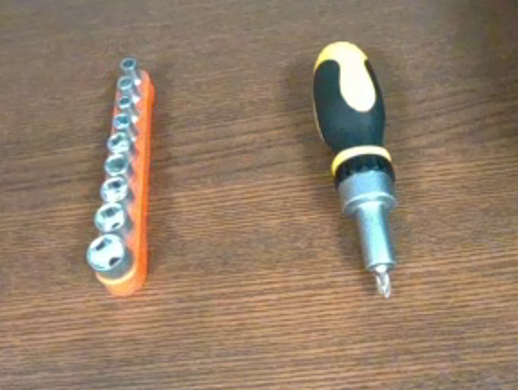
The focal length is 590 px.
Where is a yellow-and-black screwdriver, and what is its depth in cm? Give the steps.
Location: (348, 93)
Endpoints: (334, 174), (389, 165)
Size in pixels = √((389 − 334)² + (174 − 165)²) = 56 px
Real size ≈ 2.2 cm
Distance from the camera = focal length × real size / size in pixels = 590 × 2.2 / 56 = 23.2 cm
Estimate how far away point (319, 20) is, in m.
0.320
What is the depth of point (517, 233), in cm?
23.4
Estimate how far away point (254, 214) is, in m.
0.254
